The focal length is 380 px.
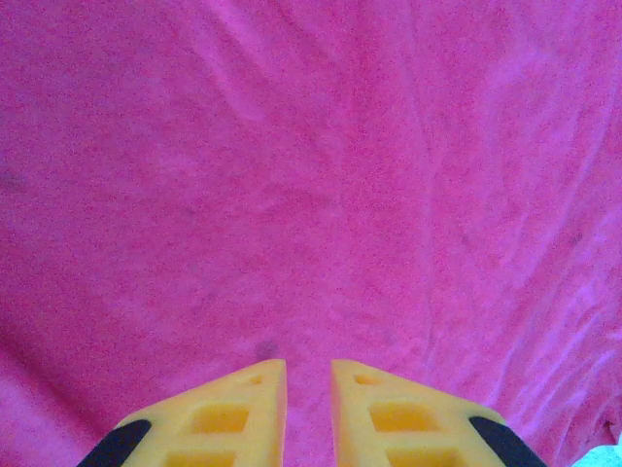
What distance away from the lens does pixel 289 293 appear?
6.60 inches

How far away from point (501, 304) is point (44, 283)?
25.1 cm

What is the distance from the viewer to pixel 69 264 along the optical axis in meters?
0.12

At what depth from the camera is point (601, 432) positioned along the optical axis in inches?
17.10

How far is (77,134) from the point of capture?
0.11m

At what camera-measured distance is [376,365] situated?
8.31 inches

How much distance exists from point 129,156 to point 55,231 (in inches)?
1.29

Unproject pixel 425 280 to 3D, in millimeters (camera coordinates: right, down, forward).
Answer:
(65, 25, 207)

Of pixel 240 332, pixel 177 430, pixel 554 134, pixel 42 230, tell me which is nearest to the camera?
pixel 177 430

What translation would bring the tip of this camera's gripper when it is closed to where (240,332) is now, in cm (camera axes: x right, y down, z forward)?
(-2.8, 0.6, 7.0)

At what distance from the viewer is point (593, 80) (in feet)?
0.71

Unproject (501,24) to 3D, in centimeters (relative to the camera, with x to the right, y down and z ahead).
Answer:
(9.1, -9.7, 17.4)

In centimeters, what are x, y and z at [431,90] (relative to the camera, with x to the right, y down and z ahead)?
(5.6, -6.4, 16.8)

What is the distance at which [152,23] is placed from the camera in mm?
113

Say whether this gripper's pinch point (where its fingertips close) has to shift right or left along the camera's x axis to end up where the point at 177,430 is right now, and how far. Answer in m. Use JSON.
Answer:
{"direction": "left", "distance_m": 0.021}

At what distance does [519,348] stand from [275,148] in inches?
9.79

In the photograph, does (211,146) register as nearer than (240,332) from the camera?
Yes

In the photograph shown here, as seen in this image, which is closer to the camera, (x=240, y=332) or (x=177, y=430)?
(x=177, y=430)

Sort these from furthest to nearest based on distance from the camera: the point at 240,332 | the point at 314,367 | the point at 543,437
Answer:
the point at 543,437
the point at 314,367
the point at 240,332

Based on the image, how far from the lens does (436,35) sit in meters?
0.16

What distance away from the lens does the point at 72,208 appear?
0.389 feet

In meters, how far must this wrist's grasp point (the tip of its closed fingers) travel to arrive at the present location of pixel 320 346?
0.10

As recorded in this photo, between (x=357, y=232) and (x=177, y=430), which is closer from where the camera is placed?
(x=177, y=430)

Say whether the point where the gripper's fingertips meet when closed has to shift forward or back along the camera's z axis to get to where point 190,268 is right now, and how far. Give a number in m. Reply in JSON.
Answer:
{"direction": "forward", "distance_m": 0.050}

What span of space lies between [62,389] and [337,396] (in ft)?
0.37

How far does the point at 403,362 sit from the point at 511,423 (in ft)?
0.57

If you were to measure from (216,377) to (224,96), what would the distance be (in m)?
0.12
